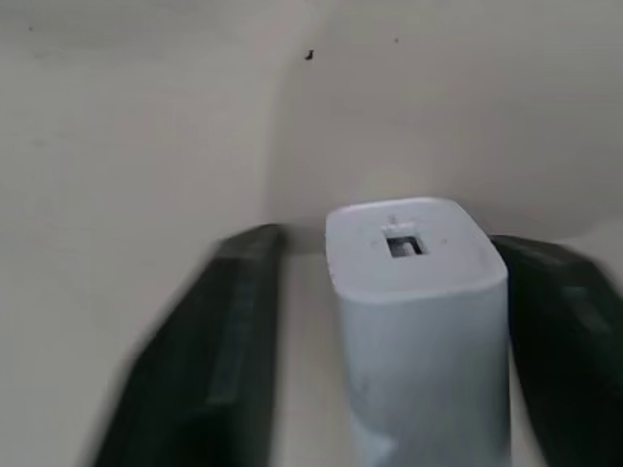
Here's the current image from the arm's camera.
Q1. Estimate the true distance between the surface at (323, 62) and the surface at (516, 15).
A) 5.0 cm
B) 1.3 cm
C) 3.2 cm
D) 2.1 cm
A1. C

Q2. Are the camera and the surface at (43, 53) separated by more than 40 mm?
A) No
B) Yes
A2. B

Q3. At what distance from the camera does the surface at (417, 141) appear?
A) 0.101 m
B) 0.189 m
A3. A

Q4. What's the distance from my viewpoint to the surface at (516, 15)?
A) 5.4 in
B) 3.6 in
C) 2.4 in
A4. B

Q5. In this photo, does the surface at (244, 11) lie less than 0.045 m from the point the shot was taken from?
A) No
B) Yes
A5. A

